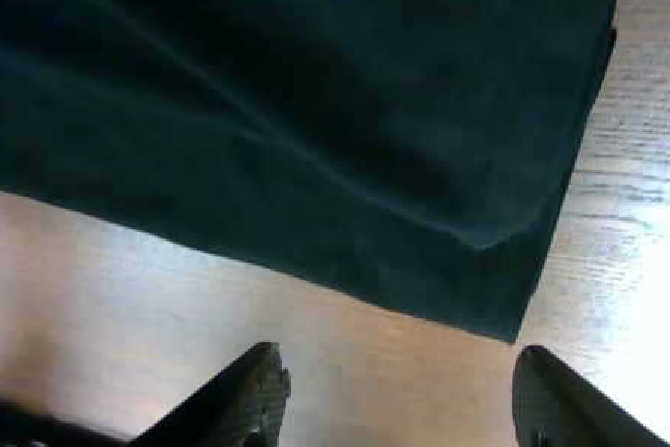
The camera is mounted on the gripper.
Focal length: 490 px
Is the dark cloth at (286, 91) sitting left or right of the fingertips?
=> left
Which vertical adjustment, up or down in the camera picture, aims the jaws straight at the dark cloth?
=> up
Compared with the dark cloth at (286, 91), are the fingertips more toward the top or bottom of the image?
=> bottom
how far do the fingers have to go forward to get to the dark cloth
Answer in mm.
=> approx. 111 mm
